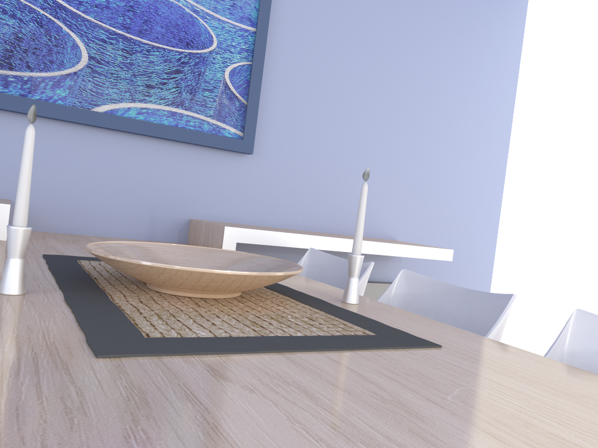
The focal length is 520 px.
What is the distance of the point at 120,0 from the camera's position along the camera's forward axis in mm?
2209

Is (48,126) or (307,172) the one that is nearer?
(48,126)

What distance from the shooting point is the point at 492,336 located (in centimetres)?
127

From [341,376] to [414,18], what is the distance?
2850 millimetres

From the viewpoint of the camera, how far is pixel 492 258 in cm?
357

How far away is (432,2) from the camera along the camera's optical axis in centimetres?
314

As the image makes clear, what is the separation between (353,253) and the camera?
1313 mm

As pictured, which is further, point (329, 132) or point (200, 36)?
point (329, 132)

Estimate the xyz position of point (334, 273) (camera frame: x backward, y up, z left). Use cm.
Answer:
(-209, -20, -14)

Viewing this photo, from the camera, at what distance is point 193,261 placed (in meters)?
1.38

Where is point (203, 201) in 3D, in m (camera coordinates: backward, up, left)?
(-2.53, 0.11, 0.47)

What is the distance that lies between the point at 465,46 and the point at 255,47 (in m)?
1.51

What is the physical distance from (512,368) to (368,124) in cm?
228

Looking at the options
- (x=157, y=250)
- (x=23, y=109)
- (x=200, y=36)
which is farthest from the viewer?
(x=200, y=36)

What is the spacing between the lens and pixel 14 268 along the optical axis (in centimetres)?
93

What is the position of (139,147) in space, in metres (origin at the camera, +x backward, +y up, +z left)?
(-2.36, 0.35, 0.73)

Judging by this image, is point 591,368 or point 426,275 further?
point 426,275

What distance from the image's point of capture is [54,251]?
1.60m

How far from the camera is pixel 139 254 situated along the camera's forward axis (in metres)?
1.31

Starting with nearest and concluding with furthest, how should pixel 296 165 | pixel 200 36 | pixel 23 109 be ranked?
pixel 23 109, pixel 200 36, pixel 296 165

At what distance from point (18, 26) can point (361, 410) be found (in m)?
2.12

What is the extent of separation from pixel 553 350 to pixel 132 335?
898 millimetres

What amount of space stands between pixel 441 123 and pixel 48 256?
2.51 m
